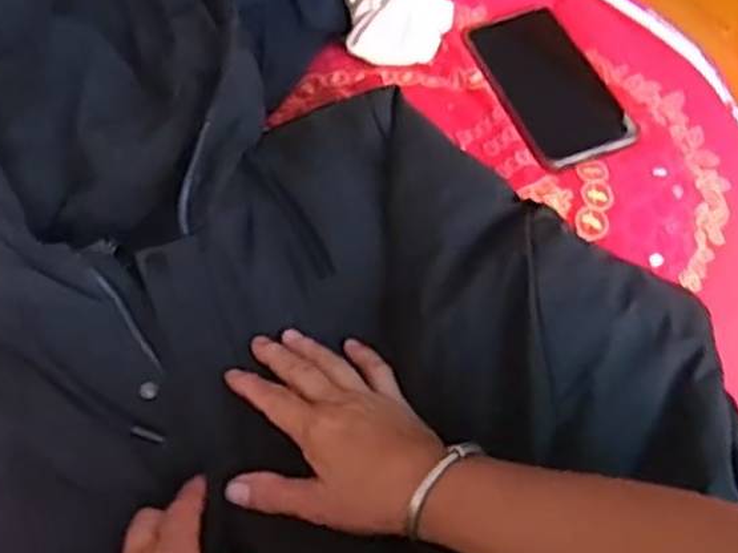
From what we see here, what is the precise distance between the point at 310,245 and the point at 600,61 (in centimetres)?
28.2

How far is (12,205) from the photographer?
1.866 ft

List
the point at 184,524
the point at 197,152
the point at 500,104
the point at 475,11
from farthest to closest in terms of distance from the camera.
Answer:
1. the point at 475,11
2. the point at 500,104
3. the point at 197,152
4. the point at 184,524

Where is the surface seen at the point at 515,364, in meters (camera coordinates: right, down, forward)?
(0.081, 0.049, 0.514)

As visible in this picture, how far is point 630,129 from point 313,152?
9.17 inches

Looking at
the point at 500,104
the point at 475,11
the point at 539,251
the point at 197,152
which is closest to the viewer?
the point at 539,251

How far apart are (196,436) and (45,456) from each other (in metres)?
0.085

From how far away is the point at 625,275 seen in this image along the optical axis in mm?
532

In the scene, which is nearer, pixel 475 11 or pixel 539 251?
pixel 539 251

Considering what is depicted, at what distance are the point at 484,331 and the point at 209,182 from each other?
0.699ft

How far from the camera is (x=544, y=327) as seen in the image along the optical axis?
1.672 feet

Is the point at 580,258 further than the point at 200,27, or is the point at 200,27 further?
the point at 200,27

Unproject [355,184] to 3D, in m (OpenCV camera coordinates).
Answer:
(-0.010, -0.062, 0.614)

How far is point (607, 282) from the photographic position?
0.527 meters

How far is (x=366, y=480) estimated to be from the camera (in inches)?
18.73

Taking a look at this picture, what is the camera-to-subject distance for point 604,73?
2.302 ft

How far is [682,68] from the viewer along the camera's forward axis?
68.6cm

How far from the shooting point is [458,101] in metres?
0.708

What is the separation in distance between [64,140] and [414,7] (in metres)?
0.300

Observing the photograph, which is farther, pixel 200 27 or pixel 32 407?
pixel 200 27

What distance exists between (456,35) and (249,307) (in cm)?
31.1

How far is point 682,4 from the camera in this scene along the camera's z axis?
0.683m

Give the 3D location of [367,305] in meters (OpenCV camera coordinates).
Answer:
(-0.001, 0.018, 0.594)
